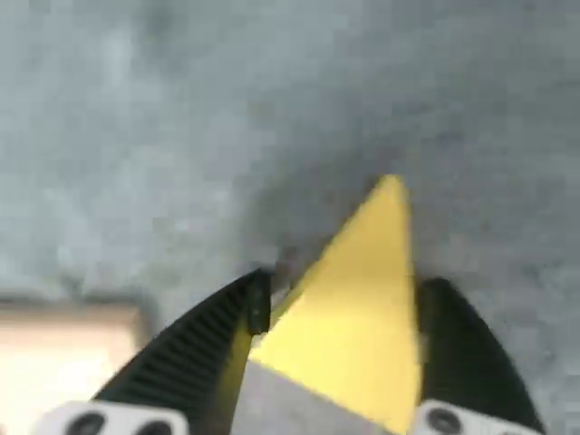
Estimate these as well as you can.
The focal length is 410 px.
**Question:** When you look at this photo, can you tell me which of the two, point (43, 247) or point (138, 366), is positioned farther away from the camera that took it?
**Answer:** Point (43, 247).

